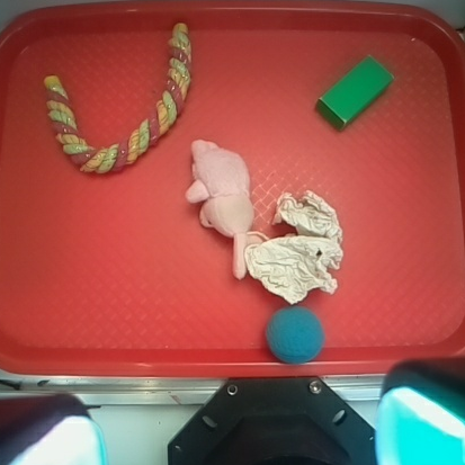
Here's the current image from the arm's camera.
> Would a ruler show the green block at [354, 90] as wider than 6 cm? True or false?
false
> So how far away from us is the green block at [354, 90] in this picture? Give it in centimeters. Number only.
29.8
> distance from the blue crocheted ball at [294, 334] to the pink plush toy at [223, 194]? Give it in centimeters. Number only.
11.4
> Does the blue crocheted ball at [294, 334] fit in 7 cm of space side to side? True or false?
true
